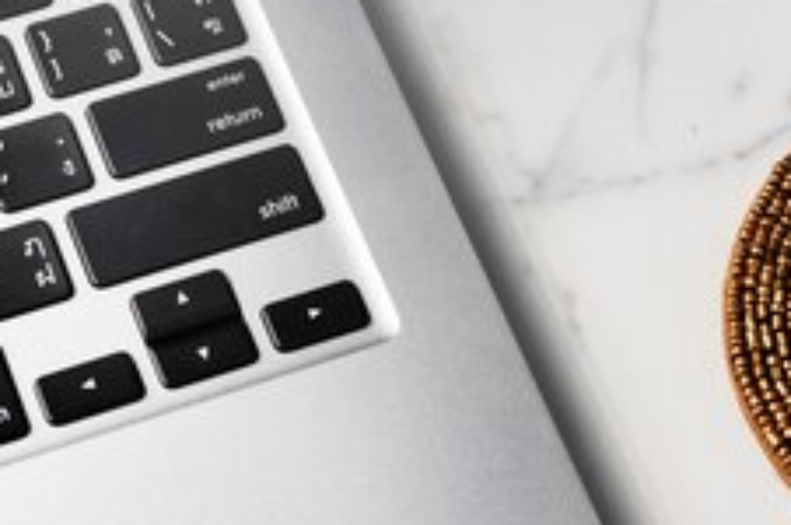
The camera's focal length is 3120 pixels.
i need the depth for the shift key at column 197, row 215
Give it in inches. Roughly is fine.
19 inches
